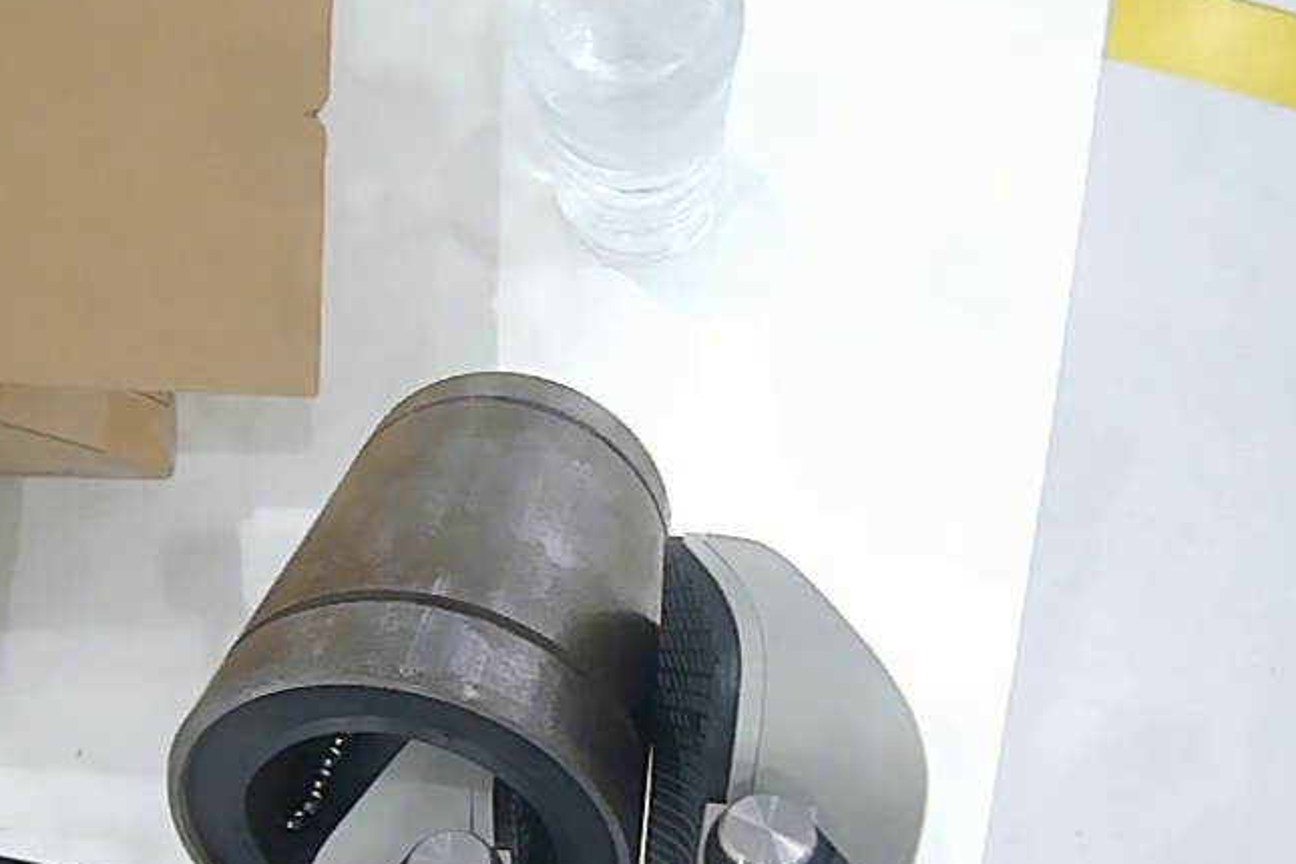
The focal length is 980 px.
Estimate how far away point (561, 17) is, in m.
0.27
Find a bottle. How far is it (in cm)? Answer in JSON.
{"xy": [633, 69], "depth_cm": 26.9}
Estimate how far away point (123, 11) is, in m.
0.28
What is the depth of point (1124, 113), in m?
1.00
